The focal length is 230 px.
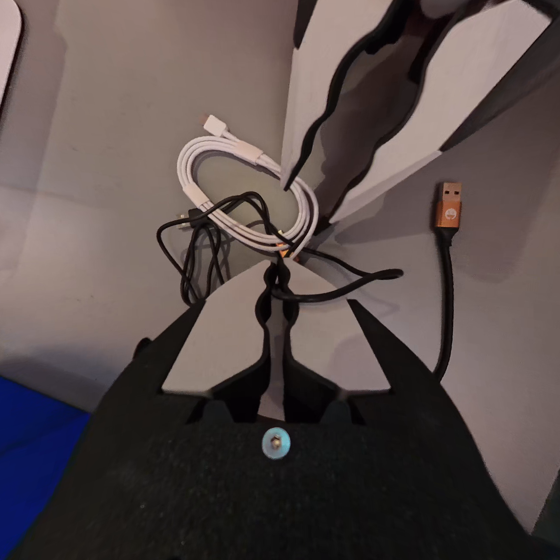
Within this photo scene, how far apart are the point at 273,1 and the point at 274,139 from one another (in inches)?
4.15

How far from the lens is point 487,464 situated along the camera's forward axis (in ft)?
0.52

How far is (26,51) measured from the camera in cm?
22.3

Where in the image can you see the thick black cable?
(448, 290)

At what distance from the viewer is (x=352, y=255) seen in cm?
17.3

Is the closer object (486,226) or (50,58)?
(486,226)

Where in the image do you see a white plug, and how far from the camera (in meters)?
(213, 124), 0.185 meters

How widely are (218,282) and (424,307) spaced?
0.509 feet

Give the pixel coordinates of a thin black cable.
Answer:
[194,251]

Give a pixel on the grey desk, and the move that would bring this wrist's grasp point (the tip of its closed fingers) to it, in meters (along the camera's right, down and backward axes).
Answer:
(106, 151), offset (-0.153, -0.104, -0.066)

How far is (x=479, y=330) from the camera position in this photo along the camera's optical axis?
6.24 inches

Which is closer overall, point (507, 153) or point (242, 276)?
point (242, 276)

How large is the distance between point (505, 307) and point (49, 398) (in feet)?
1.25

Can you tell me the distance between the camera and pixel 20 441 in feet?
0.54

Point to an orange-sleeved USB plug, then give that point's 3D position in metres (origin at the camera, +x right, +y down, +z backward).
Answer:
(448, 209), at (0.111, -0.047, -0.155)

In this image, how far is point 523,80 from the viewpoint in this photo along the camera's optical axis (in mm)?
81

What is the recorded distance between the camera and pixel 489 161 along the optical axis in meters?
0.16

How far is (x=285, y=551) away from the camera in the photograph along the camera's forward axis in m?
0.04

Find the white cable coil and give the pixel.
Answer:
[242,194]

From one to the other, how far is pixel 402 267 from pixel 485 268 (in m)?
0.05

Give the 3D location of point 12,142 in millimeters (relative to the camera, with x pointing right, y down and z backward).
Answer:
(-260, -133, -228)

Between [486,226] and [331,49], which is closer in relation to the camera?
[331,49]

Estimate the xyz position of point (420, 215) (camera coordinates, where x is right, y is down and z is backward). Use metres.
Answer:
(0.098, -0.045, -0.165)
